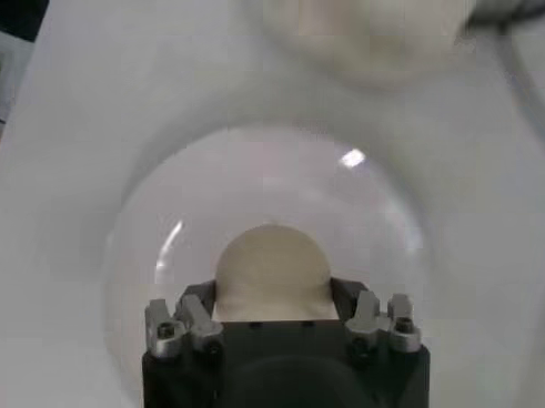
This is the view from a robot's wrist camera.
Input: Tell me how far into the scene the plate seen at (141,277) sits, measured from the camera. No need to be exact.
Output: 34 centimetres.
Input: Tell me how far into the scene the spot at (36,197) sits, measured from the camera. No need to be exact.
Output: 33 centimetres.
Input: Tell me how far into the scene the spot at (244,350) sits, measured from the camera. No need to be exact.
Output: 15 centimetres.
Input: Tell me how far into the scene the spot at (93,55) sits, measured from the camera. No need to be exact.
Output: 34 centimetres.
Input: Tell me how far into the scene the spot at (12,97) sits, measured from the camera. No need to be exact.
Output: 80 centimetres.
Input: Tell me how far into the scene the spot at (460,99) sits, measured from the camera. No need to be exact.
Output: 40 centimetres.
